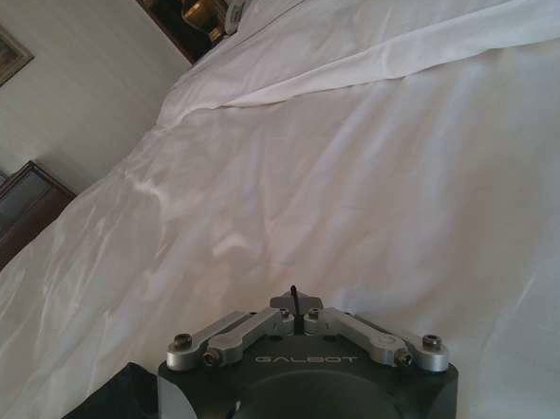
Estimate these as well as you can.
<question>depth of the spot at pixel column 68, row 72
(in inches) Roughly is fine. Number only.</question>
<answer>118</answer>
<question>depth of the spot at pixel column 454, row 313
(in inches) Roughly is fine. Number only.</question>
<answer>7</answer>
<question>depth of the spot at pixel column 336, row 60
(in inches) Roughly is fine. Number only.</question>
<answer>17</answer>
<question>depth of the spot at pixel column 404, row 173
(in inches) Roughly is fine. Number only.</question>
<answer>10</answer>
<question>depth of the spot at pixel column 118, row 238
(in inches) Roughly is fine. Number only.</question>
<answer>24</answer>
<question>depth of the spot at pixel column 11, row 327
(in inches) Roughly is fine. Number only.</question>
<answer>26</answer>
